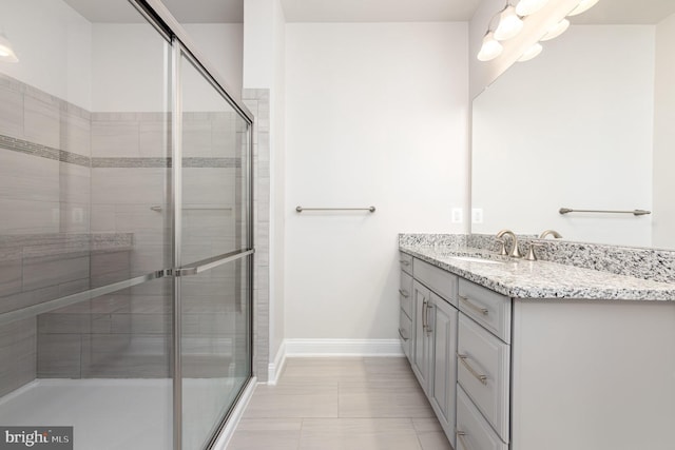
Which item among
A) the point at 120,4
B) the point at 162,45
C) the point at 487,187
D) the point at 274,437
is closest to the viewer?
the point at 120,4

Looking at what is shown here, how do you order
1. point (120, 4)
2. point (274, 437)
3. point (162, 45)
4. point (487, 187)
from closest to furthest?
point (120, 4), point (162, 45), point (274, 437), point (487, 187)

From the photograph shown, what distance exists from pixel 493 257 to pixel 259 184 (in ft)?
4.65

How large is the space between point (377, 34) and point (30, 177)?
2.31 m

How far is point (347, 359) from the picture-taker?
2.16 m

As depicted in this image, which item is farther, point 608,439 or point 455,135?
point 455,135

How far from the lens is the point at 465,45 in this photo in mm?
2232

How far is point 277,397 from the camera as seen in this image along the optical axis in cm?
167

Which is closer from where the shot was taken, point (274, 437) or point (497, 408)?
point (497, 408)

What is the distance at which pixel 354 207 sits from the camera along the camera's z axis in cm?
223

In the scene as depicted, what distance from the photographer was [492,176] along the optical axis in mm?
1920

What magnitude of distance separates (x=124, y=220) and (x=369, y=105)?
6.15 feet

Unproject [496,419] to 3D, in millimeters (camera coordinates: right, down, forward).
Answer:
(453, 556, 848)

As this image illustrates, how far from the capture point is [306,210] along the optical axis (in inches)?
87.2

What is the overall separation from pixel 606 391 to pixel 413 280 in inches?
42.1

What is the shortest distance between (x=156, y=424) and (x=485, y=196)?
207 cm

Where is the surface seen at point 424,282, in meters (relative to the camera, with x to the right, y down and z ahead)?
(0.47, 0.31, 1.61)

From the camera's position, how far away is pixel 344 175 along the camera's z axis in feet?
7.32

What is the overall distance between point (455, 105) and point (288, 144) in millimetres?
1285

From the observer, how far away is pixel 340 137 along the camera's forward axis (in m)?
2.23

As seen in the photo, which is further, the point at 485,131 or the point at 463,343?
the point at 485,131

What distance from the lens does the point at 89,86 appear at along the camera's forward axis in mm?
663

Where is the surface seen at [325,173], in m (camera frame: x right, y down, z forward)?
(-0.09, -0.39, 2.23)
